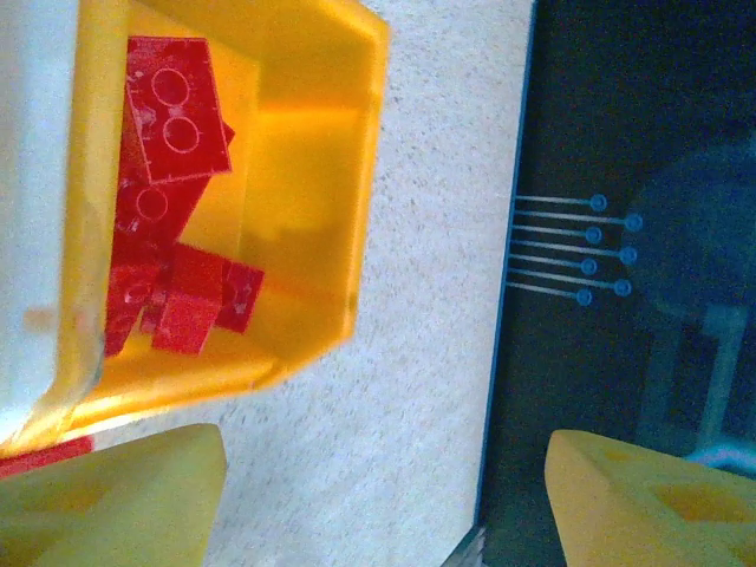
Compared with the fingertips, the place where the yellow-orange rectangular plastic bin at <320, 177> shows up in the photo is higher.
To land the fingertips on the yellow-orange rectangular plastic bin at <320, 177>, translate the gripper 3.1 cm left, 1.9 cm up and 14.4 cm forward.
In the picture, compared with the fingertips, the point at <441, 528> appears lower.
